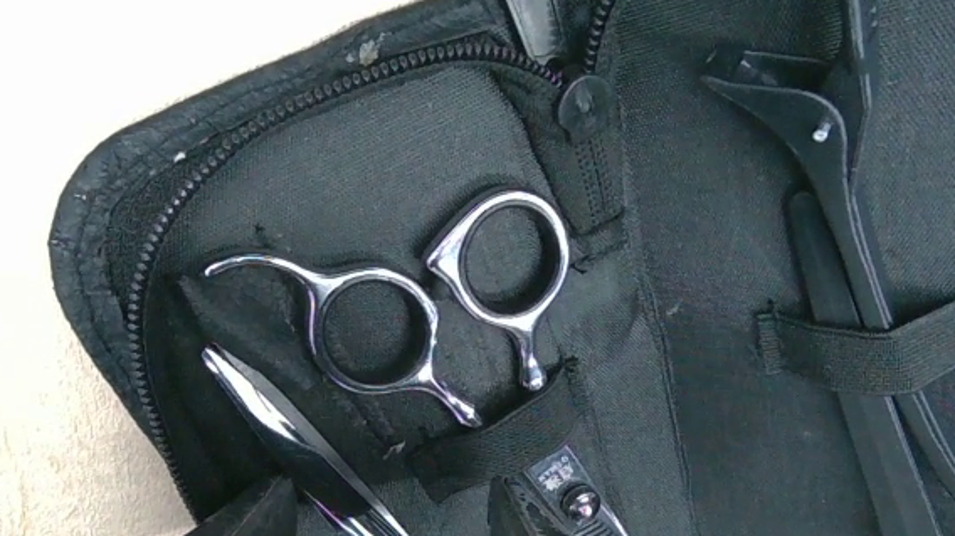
How should I move, left or right, to get my gripper in line with the scissors at (327, 284)?
left
How far must I push the gripper forward so the fingertips line up with the scissors at (327, 284)?
1.7 cm
